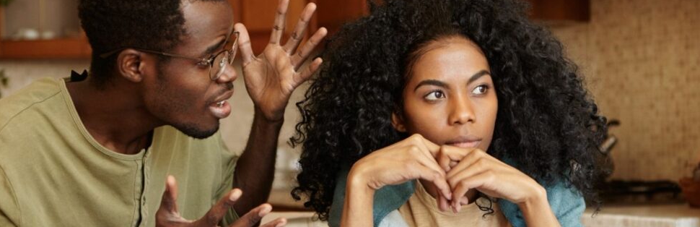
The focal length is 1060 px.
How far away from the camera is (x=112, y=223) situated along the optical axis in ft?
5.90

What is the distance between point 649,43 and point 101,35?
180 centimetres

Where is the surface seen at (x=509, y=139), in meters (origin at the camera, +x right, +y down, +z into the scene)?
(0.26, 0.04, 1.74)

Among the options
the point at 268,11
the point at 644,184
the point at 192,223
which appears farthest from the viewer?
the point at 268,11

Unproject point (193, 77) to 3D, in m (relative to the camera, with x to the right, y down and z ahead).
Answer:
(-0.26, -0.06, 1.75)

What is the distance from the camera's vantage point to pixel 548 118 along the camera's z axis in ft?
5.68

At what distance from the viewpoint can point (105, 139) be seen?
1.80 meters

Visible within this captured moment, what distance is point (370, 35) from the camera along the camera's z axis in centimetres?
173

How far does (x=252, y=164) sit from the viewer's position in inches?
78.4

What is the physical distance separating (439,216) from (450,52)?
0.90 ft

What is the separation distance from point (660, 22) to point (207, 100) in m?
1.71

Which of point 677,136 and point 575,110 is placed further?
point 677,136

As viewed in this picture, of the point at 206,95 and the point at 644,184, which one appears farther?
the point at 644,184

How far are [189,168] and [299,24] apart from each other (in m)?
0.35

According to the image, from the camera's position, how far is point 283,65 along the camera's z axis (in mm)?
1906

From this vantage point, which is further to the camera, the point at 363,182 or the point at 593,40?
the point at 593,40

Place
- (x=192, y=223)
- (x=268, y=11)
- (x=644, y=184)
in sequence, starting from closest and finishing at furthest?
(x=192, y=223) → (x=644, y=184) → (x=268, y=11)

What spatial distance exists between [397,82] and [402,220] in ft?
0.73

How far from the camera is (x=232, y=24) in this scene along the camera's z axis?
183cm

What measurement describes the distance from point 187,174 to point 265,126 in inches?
6.9

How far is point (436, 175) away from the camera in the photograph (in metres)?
1.52

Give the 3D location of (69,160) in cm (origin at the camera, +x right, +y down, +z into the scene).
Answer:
(-47, 8, 175)

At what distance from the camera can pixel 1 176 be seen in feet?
5.47
